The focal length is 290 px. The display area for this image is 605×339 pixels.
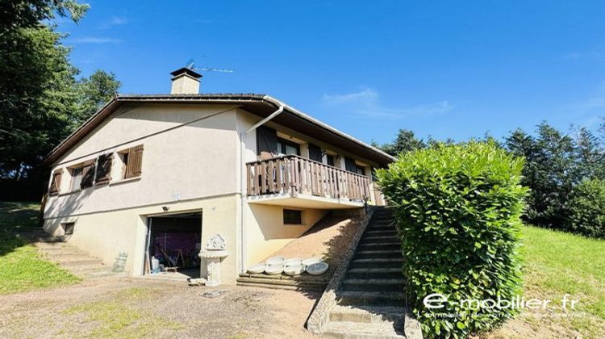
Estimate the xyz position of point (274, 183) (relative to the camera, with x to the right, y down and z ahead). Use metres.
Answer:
(-0.79, 0.40, 8.10)

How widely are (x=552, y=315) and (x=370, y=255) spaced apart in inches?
136

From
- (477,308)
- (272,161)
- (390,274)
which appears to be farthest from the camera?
(272,161)

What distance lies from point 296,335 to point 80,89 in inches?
1118

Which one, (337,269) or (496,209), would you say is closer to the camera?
(496,209)

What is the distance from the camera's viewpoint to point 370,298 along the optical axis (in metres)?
5.34

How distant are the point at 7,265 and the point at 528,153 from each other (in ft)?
87.2

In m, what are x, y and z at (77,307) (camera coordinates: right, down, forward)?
(-4.57, 2.79, 5.81)

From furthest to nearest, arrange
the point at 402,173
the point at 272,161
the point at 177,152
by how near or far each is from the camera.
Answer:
the point at 177,152 → the point at 272,161 → the point at 402,173

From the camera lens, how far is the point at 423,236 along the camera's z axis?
4570 mm

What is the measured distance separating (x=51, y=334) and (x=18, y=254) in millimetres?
7896

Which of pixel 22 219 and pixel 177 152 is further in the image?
pixel 22 219

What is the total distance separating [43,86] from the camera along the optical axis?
1495 centimetres

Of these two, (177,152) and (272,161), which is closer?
(272,161)

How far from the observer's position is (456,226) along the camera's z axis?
4367 mm

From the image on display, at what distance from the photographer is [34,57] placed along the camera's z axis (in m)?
12.4

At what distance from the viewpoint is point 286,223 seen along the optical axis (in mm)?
9797

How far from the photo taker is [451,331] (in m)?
4.17

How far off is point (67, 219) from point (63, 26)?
41.9ft

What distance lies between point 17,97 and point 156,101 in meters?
9.00

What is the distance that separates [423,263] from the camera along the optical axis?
449cm

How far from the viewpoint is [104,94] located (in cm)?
3070

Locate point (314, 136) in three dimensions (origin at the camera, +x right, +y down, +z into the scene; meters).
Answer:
(0.47, -1.30, 11.42)
